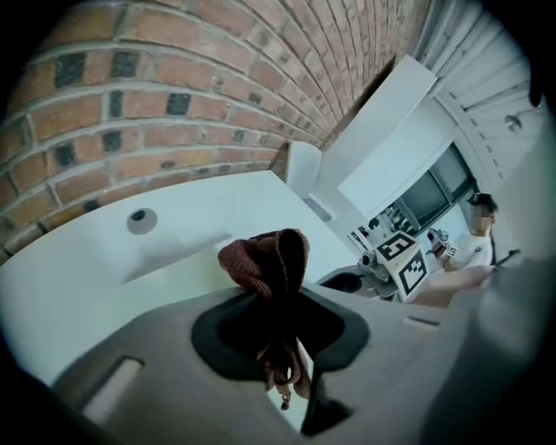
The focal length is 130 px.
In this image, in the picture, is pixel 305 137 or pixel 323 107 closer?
pixel 323 107

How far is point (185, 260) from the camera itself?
13.9 centimetres

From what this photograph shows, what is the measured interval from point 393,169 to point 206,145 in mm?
2293

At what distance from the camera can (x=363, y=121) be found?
0.653 m

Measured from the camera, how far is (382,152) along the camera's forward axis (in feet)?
4.768

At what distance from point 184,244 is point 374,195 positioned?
2317 mm

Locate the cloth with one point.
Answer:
[267, 262]

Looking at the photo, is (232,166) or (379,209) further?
(379,209)

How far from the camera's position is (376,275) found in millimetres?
164

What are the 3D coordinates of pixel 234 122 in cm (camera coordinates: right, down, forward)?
(-10.8, -24.1, 27.4)

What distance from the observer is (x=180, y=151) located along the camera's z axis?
0.227 meters

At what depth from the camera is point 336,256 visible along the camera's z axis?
406 mm

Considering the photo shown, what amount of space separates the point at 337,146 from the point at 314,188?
1.149 feet

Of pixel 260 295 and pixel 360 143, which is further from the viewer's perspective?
pixel 360 143

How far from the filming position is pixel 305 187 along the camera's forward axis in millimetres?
825

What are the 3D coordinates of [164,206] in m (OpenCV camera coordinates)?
(-0.225, -0.027, 0.214)

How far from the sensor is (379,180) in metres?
1.634

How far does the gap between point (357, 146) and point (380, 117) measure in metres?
0.253
